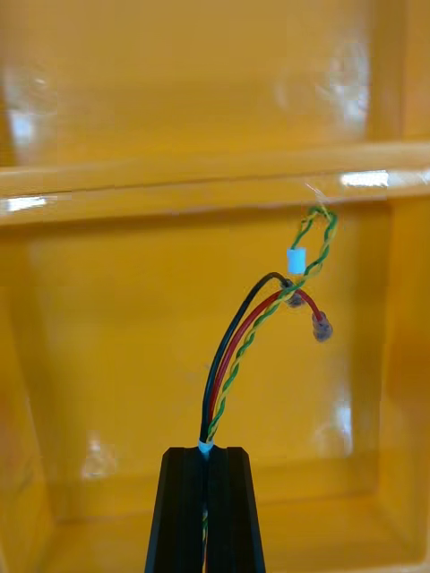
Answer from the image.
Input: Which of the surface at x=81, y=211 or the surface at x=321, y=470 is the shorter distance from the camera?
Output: the surface at x=81, y=211
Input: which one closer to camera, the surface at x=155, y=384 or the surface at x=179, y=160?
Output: the surface at x=179, y=160
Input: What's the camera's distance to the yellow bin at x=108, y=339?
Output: 28.2 cm
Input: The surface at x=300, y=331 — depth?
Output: 29.0 cm
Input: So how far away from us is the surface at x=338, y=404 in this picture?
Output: 30.8 cm
